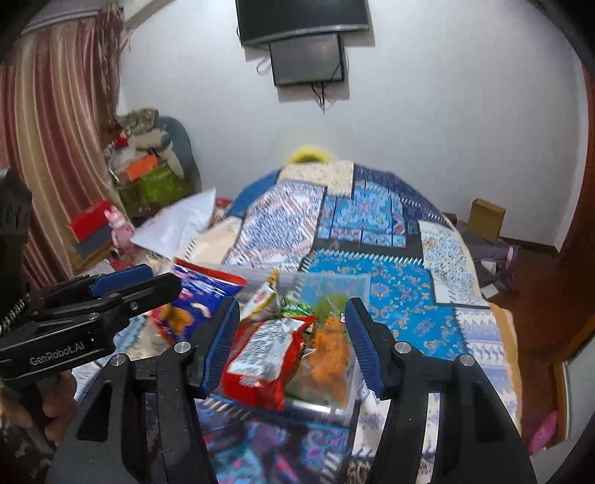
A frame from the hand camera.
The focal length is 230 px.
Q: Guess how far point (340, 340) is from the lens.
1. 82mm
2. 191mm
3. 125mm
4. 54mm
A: 2.
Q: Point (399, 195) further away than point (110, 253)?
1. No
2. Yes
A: 1.
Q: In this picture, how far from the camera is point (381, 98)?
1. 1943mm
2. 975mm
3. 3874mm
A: 2.
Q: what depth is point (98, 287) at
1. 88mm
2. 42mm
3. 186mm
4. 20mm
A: 1.
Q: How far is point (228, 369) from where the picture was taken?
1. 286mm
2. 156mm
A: 2.
